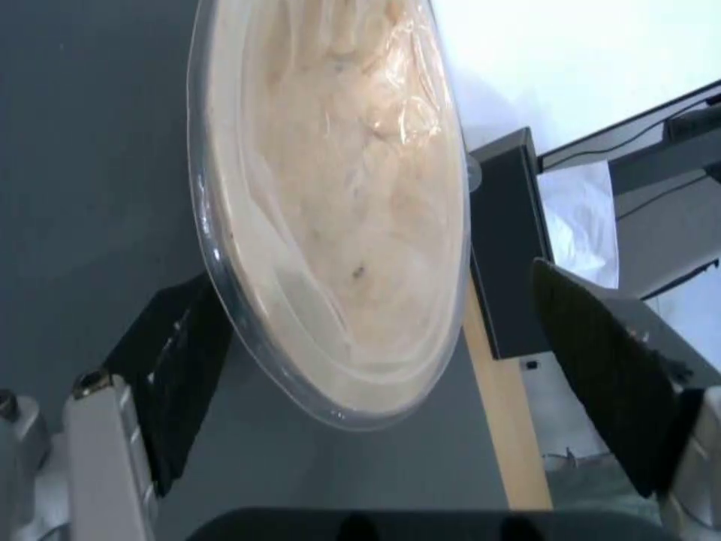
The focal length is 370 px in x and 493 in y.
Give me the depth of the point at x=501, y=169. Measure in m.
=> 0.392 m.
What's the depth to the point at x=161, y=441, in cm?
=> 7.8 cm.
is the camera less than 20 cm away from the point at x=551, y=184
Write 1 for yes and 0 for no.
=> 0
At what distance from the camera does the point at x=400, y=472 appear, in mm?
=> 236 mm.
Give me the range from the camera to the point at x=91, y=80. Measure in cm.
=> 11.9 cm.
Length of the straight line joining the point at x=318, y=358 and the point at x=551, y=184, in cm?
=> 41.8 cm.
